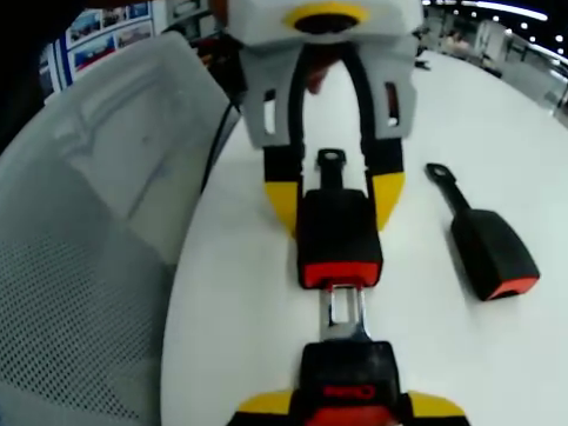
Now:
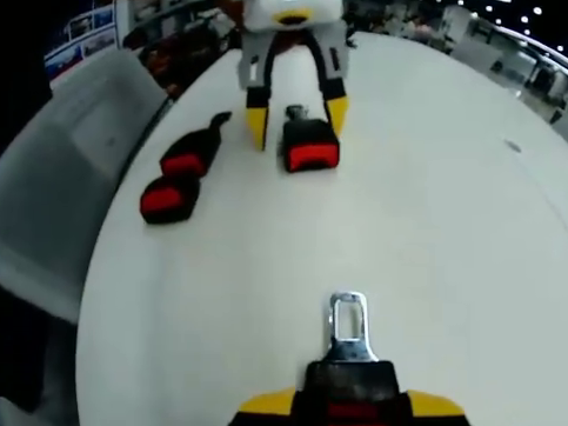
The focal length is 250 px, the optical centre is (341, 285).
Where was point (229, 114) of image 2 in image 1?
[346, 157]
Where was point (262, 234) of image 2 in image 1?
[464, 401]
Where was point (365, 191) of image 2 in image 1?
[540, 327]
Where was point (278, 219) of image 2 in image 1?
[476, 377]
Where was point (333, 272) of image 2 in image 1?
out of view
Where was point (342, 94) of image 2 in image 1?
moved
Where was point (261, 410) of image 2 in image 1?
on the gripper
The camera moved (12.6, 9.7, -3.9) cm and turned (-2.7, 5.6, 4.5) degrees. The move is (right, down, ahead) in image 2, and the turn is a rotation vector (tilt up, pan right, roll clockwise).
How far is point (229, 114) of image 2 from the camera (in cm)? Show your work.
In image 1: (346, 157)
Lens distortion: too large to triangulate
Estimated depth: about 25.7 cm
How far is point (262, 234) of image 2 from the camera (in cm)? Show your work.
In image 1: (464, 401)
Lens distortion: too large to triangulate
Estimated depth: about 17.6 cm
